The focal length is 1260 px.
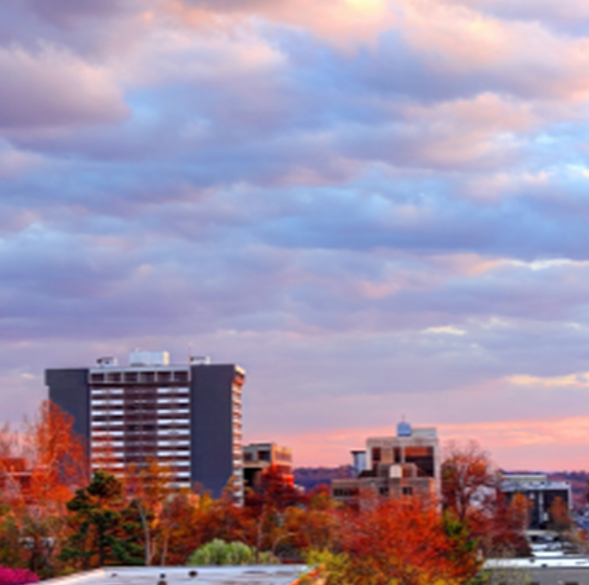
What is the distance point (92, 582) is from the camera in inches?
2603

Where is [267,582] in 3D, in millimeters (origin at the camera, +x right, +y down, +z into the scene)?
(-1302, 14053, 61419)

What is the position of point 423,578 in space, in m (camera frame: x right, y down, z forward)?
(7.47, 16.55, 73.36)

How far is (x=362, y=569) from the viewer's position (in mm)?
75644

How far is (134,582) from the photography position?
212ft

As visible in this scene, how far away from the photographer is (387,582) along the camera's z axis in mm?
73136

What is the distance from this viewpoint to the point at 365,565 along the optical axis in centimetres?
7557

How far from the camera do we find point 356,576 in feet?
245

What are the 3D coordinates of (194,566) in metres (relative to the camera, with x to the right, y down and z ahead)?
(-6.05, 16.63, 76.93)

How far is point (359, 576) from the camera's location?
74.7 meters

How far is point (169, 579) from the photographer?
6702cm

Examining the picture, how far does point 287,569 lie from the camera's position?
235 ft
